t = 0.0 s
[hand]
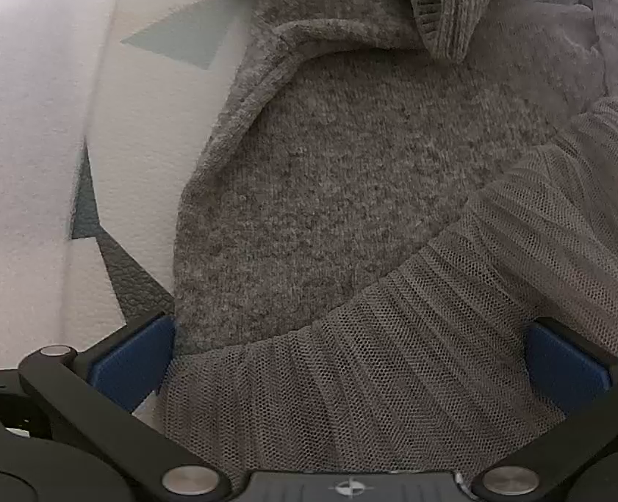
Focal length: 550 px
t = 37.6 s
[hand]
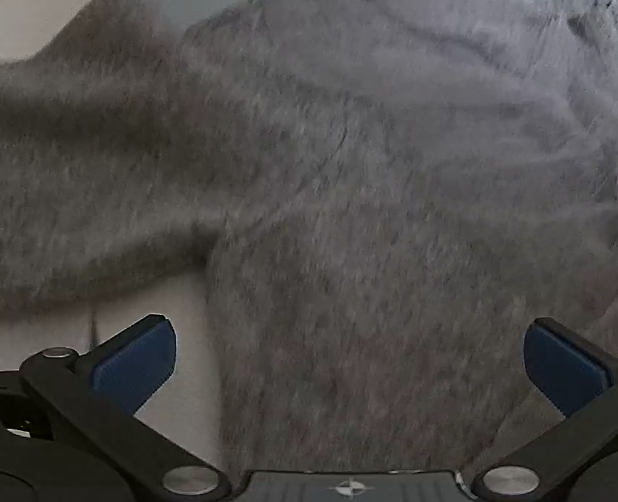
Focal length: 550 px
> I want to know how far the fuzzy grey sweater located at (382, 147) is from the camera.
Approximately 21.0 centimeters.
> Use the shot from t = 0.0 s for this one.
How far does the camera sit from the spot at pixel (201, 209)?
It's 16.4 centimeters away.
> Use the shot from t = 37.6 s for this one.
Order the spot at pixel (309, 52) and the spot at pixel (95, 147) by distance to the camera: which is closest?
The spot at pixel (95, 147), I think.
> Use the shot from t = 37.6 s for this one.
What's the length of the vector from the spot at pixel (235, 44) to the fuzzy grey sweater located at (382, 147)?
That's roughly 8.5 centimeters.
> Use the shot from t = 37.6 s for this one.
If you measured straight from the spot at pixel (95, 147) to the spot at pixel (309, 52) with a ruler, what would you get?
approx 10.2 centimeters
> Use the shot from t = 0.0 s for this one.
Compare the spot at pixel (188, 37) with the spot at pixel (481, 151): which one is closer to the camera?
the spot at pixel (481, 151)
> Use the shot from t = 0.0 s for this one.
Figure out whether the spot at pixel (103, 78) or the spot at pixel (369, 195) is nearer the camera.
The spot at pixel (369, 195) is closest.
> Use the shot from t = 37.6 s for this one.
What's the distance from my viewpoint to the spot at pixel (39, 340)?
Roughly 17.0 centimeters.
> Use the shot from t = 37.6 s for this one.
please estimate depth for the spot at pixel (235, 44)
It's about 23.4 centimeters away.
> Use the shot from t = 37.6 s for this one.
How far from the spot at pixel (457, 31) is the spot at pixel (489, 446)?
Best guess: 19.3 centimeters.
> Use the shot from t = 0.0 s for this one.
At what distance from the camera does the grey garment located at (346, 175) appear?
The depth is 16.9 centimeters.
